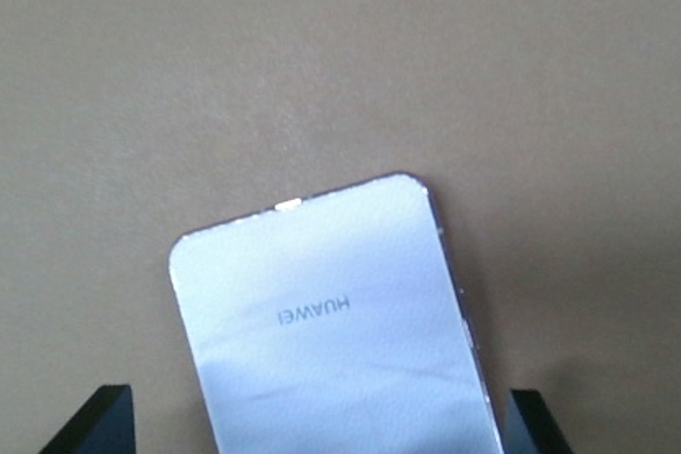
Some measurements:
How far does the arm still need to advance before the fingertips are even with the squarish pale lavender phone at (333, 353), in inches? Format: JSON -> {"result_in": 0.3}
